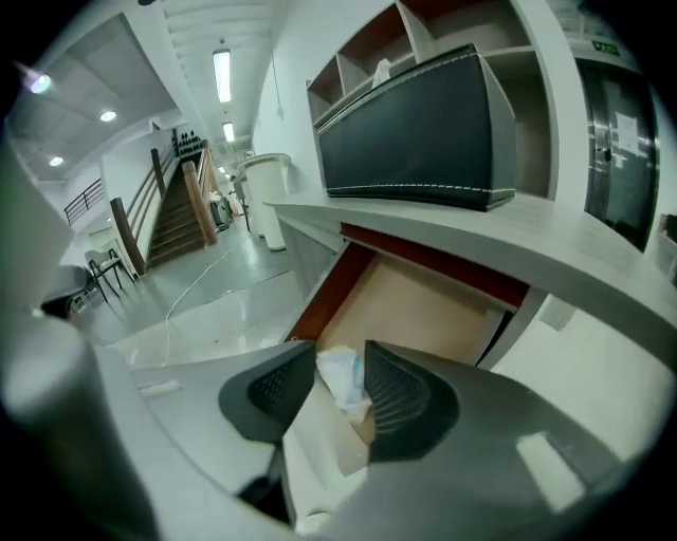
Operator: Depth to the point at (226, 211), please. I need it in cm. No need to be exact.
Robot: about 343 cm
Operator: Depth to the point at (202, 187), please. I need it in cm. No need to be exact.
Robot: about 211 cm
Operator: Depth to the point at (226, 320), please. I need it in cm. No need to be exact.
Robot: about 82 cm
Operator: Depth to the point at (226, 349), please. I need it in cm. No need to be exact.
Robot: about 84 cm
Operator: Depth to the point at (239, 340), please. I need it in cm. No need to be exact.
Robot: about 86 cm
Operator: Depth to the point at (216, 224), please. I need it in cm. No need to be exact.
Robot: about 288 cm
